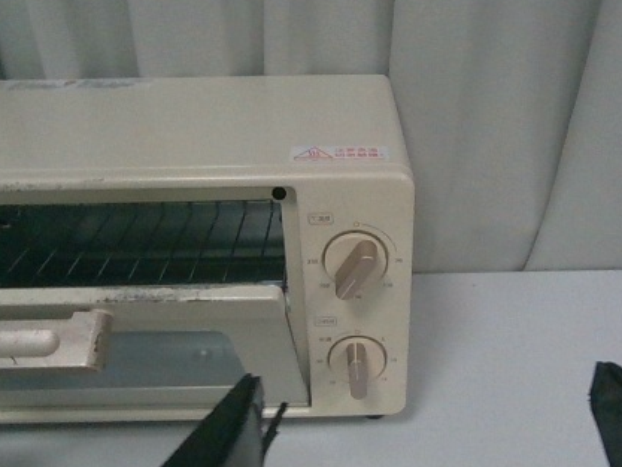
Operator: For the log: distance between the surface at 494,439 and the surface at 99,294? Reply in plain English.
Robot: They're about 29.2 cm apart.
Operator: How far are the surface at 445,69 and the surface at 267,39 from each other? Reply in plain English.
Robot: Straight line: 14.3 cm.
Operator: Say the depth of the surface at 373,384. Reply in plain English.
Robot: Somewhere near 38.6 cm.
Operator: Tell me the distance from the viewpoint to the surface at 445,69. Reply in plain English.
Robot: Somewhere near 47.4 cm.
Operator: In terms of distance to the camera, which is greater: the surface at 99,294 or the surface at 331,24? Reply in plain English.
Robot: My answer is the surface at 331,24.
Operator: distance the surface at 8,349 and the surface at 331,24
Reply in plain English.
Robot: About 32.9 cm, straight-line.
